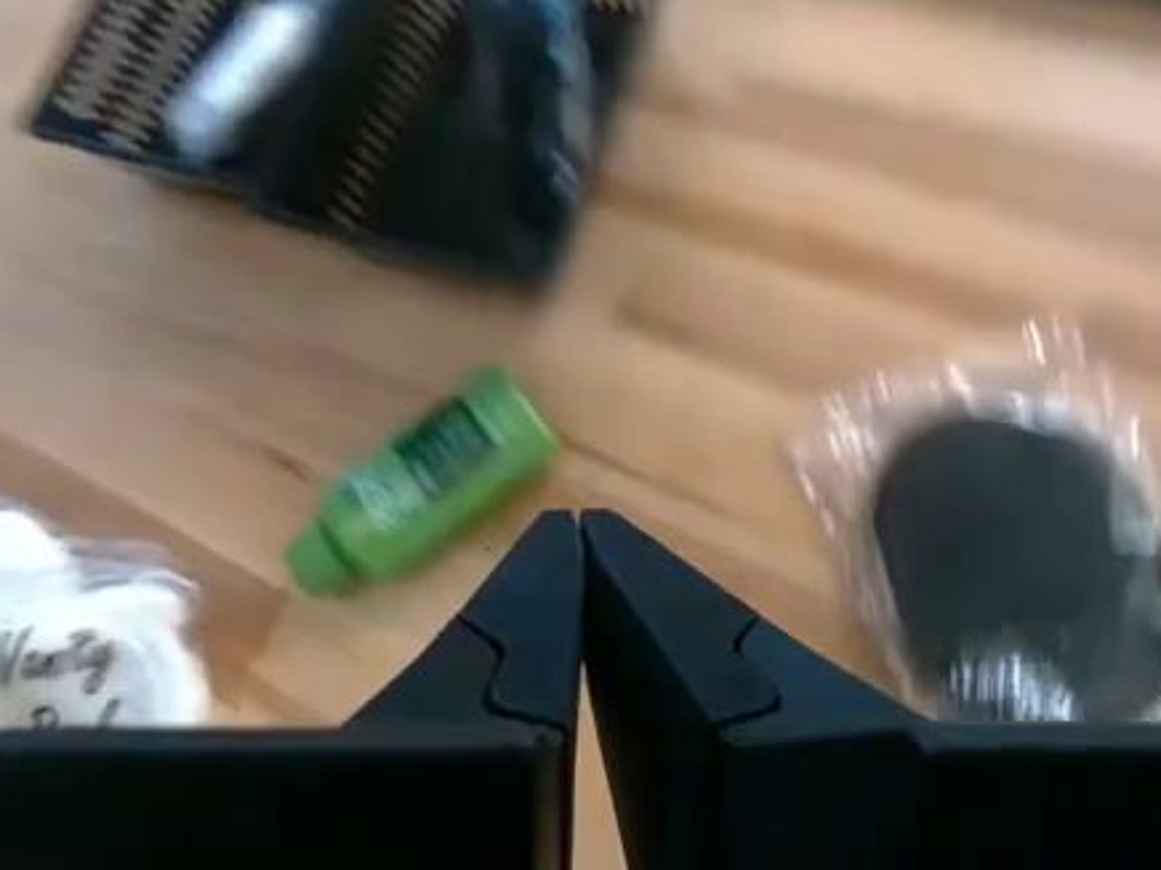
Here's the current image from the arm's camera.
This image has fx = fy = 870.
gripper aperture needed for the green PERT bottle? In centimeters, please.
=> About 3.5cm, judging by the image.
how big is the green PERT bottle lengthwise
In centimeters, please.
=> Maybe 9.7cm.
